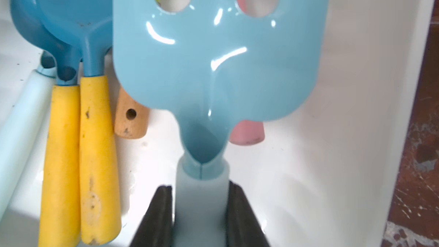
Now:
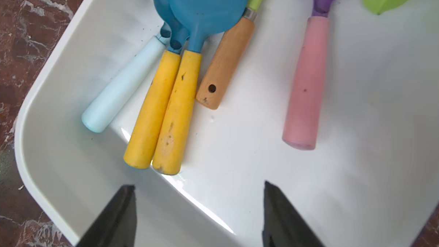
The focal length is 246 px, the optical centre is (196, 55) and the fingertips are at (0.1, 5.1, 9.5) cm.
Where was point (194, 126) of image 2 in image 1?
[124, 165]
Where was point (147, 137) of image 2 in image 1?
[63, 209]
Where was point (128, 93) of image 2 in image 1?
[21, 159]
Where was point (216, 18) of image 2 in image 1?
[112, 23]
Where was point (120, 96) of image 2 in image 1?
[8, 169]
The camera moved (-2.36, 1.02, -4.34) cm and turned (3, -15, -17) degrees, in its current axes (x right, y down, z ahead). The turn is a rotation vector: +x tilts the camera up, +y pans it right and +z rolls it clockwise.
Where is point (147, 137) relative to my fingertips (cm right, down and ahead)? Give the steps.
Same point in image 1: (63, 209)
Lens distortion: small
Corrected for the turn = (63, 209) rotated by (-3, 15, 17) degrees = (98, 175)
Shift in x = 98 - 147 = -49 px
Pixels from centre = 98 - 196 = -98 px
Depth = (focal length × move right - pixels from centre × move ahead) / shift = (246 × (-2.36) - (-98) × (-4.34)) / (-49) = (-580.56 - 425.32) / (-49) = -1005.88 / (-49) = 20.5 cm
Right of the camera ≈ -4.1 cm
Down from the camera ≈ 6.4 cm
Offset = (right, down, depth) - fingertips = (-4.1, 6.4, 20.5) - (0.1, 5.1, 9.5) = (-4.2, 1.3, 11.0) cm
Between the fingers? no
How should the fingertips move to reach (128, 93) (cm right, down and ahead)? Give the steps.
Same point in image 1: (21, 159)
Lens distortion: small
Corrected for the turn = (21, 159) rotated by (-3, 15, 17) degrees = (81, 118)
Shift in x = 81 - 128 = -47 px
Pixels from centre = 81 - 196 = -115 px
Depth = (focal length × move right - pixels from centre × move ahead) / shift = (246 × (-2.36) - (-115) × (-4.34)) / (-47) = (-580.56 - 499.1) / (-47) = -1079.66 / (-47) = 23.0 cm
Right of the camera ≈ -6.4 cm
Down from the camera ≈ 3.3 cm
Offset = (right, down, depth) - fingertips = (-6.4, 3.3, 23.0) - (0.1, 5.1, 9.5) = (-6.5, -1.8, 13.5) cm
Between the fingers? no
